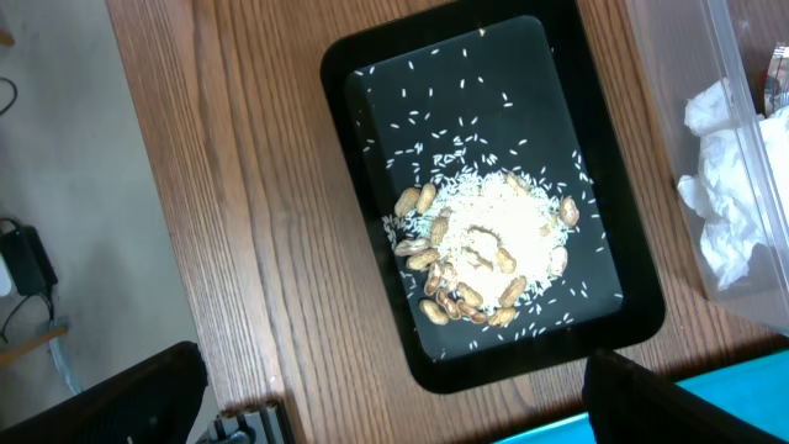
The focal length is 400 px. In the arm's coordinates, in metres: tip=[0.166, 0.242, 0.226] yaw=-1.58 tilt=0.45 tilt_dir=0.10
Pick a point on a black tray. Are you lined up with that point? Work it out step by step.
Black tray: at (546, 75)
Spot straight below the gripper: (408, 261)
Gap right in the image ≈ 0.108 m
Gap up in the image ≈ 0.149 m
Image right, in the arm's axes = (cos(yaw), sin(yaw)) = (cos(-1.58), sin(-1.58)) = (-0.009, -1.000)
Image up, in the arm's axes = (-sin(yaw), cos(yaw)) = (1.000, -0.009)
Move = gap right · image right + gap up · image up = 0.108 · (-0.009, -1.000) + 0.149 · (1.000, -0.009) = (0.148, -0.109) m
Goal = tip + move = (0.166, 0.242) + (0.148, -0.109) = (0.314, 0.133) m
Distance to move = √(0.148² + (-0.109)²) = 0.184 m
Lined up (within 0.02 m)? 0.184 ≥ 0.02, so no
